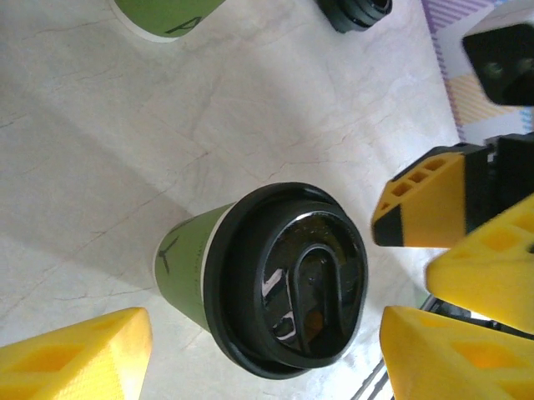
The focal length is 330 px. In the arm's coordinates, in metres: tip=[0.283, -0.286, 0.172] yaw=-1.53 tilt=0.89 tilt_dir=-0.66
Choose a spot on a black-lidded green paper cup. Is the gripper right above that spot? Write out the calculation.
Black-lidded green paper cup: pixel (265, 270)
Spot straight below the gripper: (117, 290)
Gap right in the picture ≈ 0.026 m
Gap up in the picture ≈ 0.014 m
Picture right, in the arm's axes = (cos(yaw), sin(yaw)) = (cos(-1.53), sin(-1.53)) = (0.041, -0.999)
Picture up, in the arm's axes = (-sin(yaw), cos(yaw)) = (0.999, 0.041)
Move = gap right × picture right + gap up × picture up = 0.026 × (0.041, -0.999) + 0.014 × (0.999, 0.041) = (0.015, -0.025) m
Target = tip + move = (0.283, -0.286) + (0.015, -0.025) = (0.298, -0.311) m
Length of the move = √(0.015² + (-0.025)²) = 0.029 m
Lined up (within 0.02 m)? 0.029 ≥ 0.02, so no
